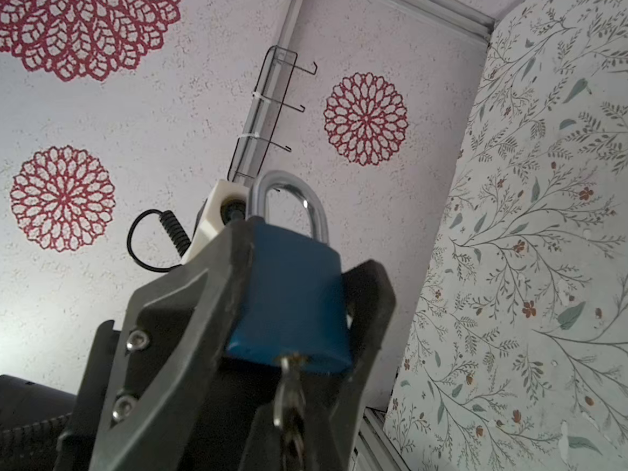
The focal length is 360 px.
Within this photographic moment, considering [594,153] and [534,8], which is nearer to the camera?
[594,153]

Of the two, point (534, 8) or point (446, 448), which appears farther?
point (534, 8)

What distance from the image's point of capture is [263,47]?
66.2 cm

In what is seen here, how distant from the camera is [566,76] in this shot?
0.46 metres

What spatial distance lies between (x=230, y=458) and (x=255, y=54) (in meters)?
0.66

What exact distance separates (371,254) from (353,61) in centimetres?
35.4

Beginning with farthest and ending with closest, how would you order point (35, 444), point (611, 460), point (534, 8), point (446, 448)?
point (534, 8) > point (446, 448) > point (611, 460) > point (35, 444)

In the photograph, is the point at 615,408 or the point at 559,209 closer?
the point at 615,408

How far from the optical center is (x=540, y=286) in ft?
1.35

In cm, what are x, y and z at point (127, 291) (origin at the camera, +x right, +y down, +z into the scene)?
(-32.9, 9.2, 62.0)

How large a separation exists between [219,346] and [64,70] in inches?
28.07

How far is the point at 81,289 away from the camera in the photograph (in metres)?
0.60

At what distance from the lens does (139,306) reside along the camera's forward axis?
0.426 ft

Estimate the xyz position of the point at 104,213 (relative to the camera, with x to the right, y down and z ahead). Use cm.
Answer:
(-36.7, -3.7, 61.1)

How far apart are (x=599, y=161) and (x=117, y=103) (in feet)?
2.28

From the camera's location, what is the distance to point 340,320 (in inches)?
4.27

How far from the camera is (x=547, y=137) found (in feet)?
1.52

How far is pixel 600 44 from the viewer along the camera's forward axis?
426mm

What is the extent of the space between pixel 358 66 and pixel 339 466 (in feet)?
2.38

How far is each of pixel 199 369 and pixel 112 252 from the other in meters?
0.61

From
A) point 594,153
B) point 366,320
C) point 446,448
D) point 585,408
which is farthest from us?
point 446,448

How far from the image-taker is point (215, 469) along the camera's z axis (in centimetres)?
12.4

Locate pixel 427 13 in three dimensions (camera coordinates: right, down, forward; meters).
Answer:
(0.224, -0.416, 0.719)
